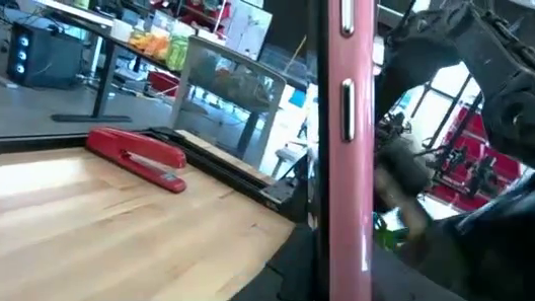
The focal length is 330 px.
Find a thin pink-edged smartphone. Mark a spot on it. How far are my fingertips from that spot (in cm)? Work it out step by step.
Where the fingertips would meet: pixel (329, 243), depth ≈ 11.0 cm
Thin pink-edged smartphone: pixel (344, 19), depth ≈ 6.3 cm
Ahead = object depth - fingertip depth = 6.3 - 11.0 = -4.7 cm
Right of the fingertips ≈ -0.1 cm
Down from the fingertips ≈ -5.1 cm
Straight-line distance = sqrt(ahead^2 + right^2 + down^2) = sqrt((-4.7)^2 + (-0.1)^2 + (-5.1)^2) = 6.9 cm
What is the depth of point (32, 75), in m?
3.124
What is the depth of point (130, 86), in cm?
399.9
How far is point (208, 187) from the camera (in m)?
0.622
